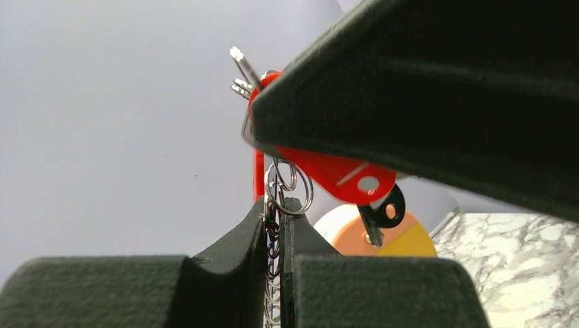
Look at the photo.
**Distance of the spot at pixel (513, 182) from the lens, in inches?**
approximately 2.4 inches

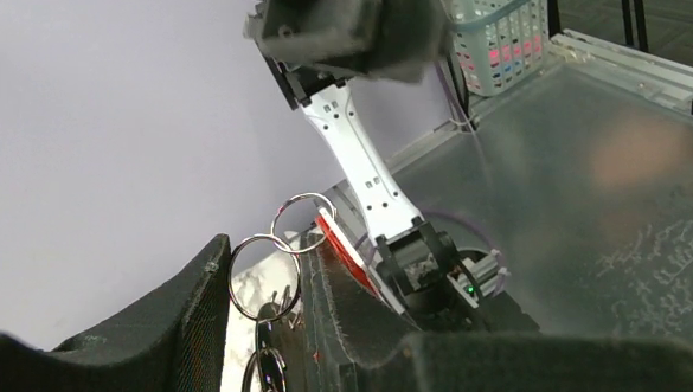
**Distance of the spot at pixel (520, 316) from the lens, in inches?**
approximately 25.3 inches

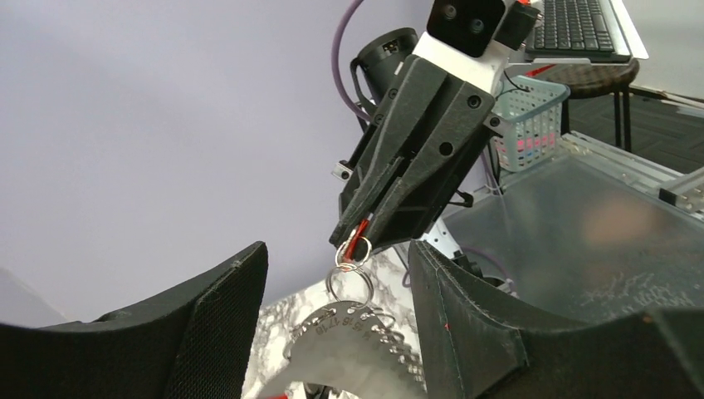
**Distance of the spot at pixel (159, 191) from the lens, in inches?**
approximately 28.9 inches

